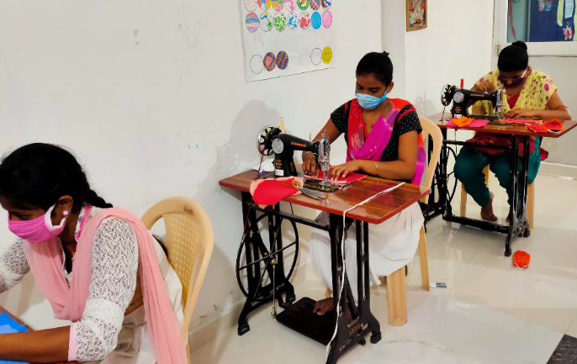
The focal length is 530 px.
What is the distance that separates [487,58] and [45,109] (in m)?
3.84

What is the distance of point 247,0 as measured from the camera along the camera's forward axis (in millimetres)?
2390

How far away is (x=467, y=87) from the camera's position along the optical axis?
4.38m

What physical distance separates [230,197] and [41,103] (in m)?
0.99

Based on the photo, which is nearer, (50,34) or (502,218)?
(50,34)

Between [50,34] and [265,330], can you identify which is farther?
[265,330]

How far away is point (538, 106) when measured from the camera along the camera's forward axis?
3.28m

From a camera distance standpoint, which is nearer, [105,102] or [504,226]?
[105,102]

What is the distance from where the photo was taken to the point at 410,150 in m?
2.36

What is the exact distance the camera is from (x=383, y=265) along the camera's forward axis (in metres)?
2.37

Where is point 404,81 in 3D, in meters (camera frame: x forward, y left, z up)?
(3.44, -0.74, 0.65)

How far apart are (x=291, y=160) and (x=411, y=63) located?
5.03ft

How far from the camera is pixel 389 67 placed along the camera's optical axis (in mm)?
2288

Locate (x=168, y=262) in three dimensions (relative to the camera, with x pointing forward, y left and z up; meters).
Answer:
(1.61, 0.36, -0.24)

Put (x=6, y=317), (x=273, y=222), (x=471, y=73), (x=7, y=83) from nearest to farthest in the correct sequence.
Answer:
(x=6, y=317) → (x=7, y=83) → (x=273, y=222) → (x=471, y=73)

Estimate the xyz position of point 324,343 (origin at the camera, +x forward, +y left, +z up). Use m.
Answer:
(2.38, -0.16, -0.71)

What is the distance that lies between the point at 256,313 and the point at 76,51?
152cm

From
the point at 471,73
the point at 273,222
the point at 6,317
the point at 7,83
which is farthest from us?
the point at 471,73

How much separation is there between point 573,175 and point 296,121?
2829 millimetres

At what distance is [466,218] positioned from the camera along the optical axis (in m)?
3.56

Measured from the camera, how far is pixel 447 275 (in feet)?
9.82

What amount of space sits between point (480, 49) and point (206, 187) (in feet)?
9.98

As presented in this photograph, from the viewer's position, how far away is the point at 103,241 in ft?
4.12
